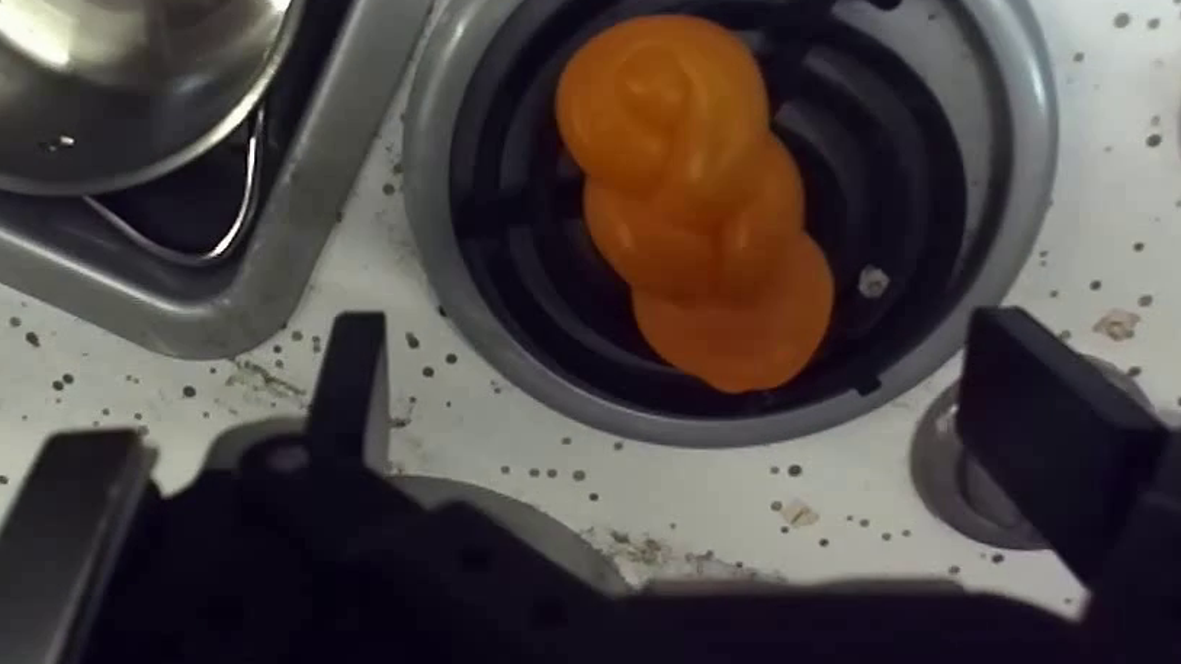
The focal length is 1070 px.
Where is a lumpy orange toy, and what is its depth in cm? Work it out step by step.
Location: (695, 199)
Endpoints: (623, 22), (766, 387)
Span in pixels = √((766 - 623)² + (387 - 22)²) = 392 px
True span ≈ 7.7 cm
Depth = focal length × true span / span in pixels = 1070 × 7.7 / 392 = 21.0 cm
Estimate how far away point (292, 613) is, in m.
0.12
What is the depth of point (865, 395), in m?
0.24
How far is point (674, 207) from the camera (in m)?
0.20
